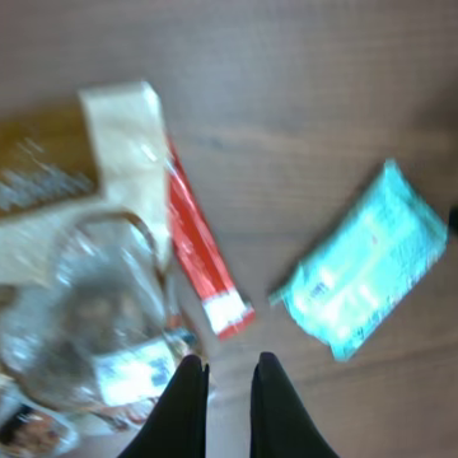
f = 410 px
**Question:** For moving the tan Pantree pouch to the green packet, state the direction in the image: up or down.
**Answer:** down

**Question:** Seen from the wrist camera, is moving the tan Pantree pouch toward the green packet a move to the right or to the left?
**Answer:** right

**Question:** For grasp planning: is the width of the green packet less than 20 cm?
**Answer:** Yes

